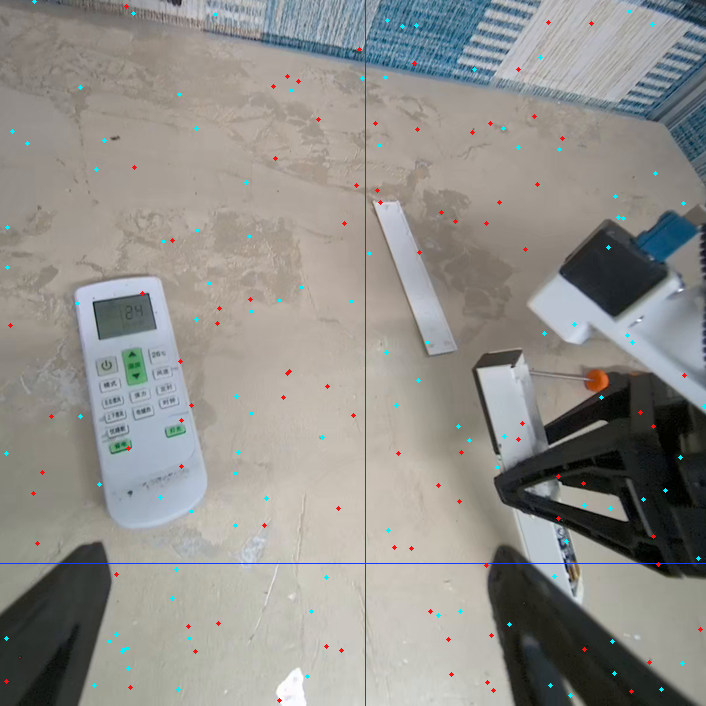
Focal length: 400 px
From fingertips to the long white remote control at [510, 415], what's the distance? I'd put it at 18.0 centimeters.
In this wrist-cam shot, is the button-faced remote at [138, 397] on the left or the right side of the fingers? My answer: left.
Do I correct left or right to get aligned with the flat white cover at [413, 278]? Hmm, right.
